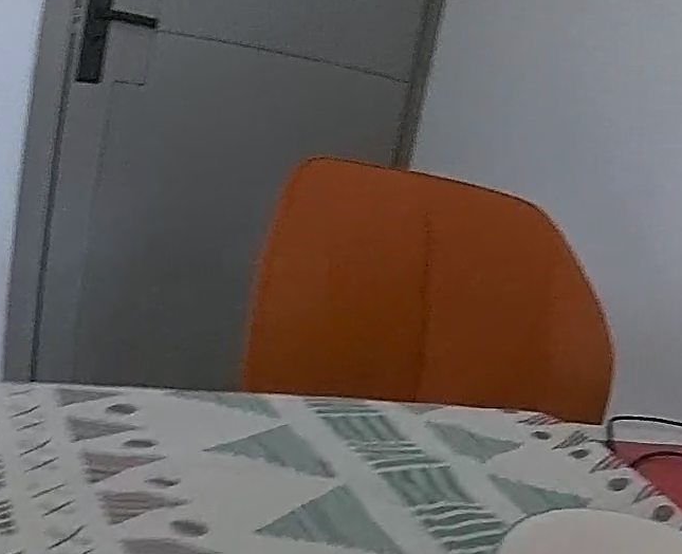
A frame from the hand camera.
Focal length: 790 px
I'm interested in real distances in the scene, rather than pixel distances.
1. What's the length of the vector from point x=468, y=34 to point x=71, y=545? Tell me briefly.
Estimated: 159.3 cm.
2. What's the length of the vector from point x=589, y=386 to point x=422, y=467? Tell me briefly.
Estimated: 47.6 cm.
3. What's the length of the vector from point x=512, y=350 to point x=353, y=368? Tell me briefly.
Estimated: 21.8 cm.
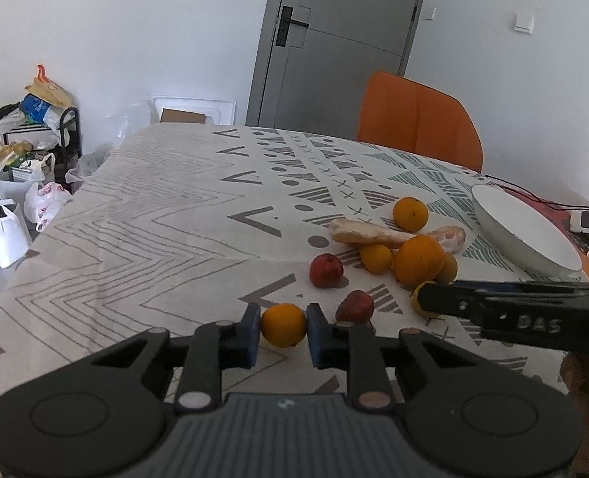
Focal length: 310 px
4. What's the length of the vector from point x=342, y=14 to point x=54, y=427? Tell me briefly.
Estimated: 183.7 cm.
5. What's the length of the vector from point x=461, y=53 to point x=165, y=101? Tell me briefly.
Estimated: 154.5 cm.
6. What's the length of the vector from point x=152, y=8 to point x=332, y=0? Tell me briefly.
Estimated: 95.2 cm.
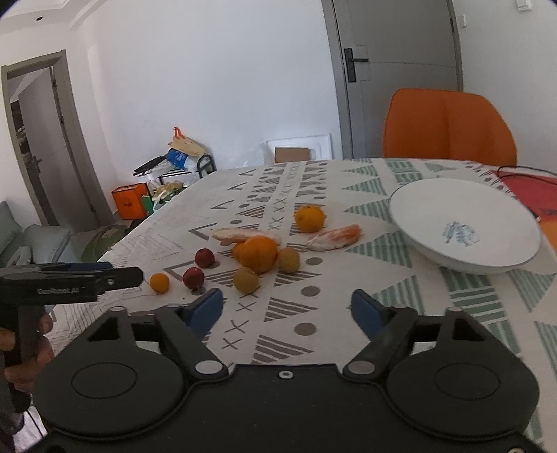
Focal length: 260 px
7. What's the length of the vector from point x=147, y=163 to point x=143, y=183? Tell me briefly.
Estimated: 21.9 cm.
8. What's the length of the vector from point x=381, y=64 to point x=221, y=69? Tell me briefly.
Estimated: 109.2 cm.
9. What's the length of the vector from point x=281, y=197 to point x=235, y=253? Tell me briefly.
Estimated: 15.3 cm.
